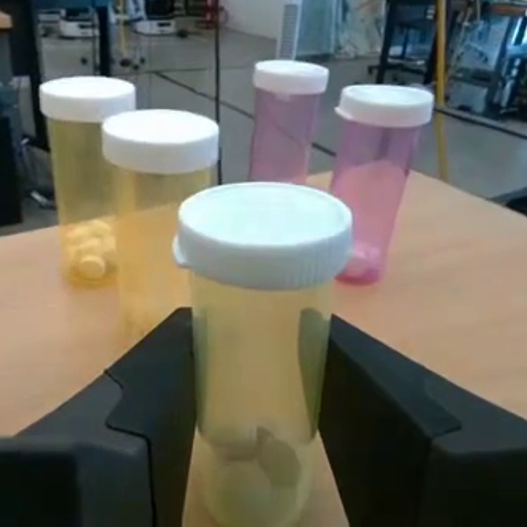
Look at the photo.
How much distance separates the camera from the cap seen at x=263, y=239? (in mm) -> 75 mm
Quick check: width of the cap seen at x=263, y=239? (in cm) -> 2.6 cm
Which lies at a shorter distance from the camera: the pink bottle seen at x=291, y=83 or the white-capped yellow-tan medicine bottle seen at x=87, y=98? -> the white-capped yellow-tan medicine bottle
